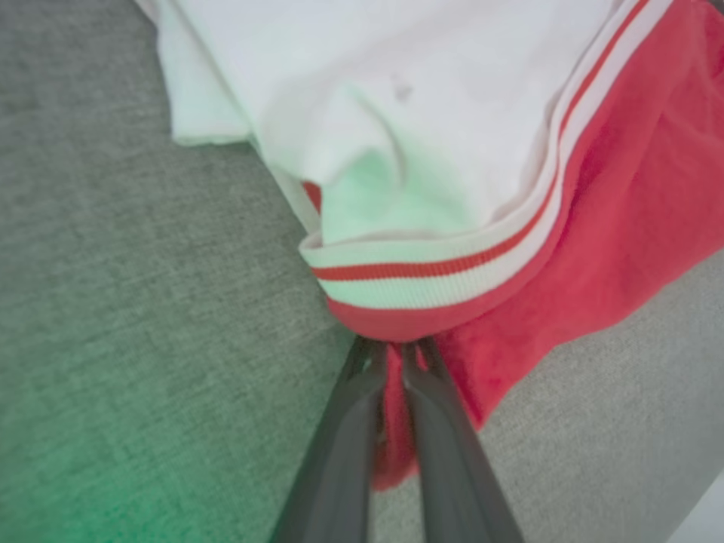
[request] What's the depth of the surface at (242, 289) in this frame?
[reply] About 3.7 inches
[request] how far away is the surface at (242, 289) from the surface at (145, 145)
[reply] About 1.5 inches
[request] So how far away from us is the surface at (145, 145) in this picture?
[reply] About 3.4 inches
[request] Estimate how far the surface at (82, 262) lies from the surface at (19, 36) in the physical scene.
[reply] About 2.0 inches
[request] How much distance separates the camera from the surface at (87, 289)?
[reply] About 3.3 inches
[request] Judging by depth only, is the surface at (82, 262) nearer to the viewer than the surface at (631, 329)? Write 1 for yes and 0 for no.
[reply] 1
